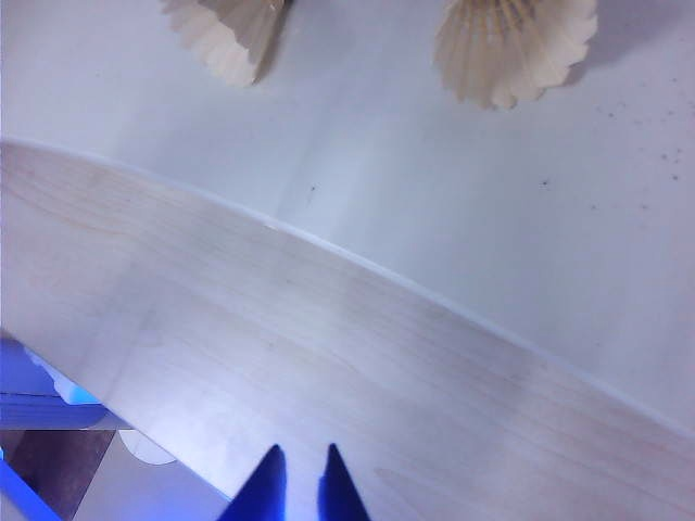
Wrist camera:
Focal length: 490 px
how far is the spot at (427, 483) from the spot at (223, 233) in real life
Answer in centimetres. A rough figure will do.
20 cm
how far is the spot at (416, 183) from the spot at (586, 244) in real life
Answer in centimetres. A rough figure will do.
8 cm
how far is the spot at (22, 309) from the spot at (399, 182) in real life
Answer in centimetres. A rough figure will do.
35 cm
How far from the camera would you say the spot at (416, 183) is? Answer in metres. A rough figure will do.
0.23 m
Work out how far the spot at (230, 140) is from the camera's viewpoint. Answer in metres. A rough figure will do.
0.28 m
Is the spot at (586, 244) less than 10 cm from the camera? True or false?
false
